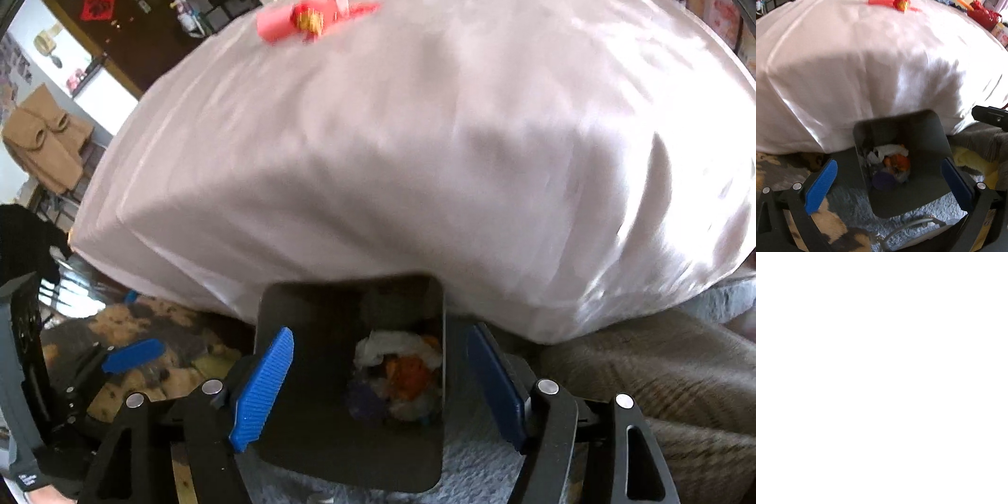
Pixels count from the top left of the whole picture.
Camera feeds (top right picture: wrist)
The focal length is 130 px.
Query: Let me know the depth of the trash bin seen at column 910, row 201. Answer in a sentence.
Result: The camera is 203mm from the trash bin seen at column 910, row 201.
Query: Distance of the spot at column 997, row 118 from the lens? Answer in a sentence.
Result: The depth is 89mm.
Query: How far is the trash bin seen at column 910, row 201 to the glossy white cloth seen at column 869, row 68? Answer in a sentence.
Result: The distance is about 226mm.
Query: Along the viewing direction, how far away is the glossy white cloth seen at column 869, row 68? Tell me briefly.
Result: 135mm from the camera.
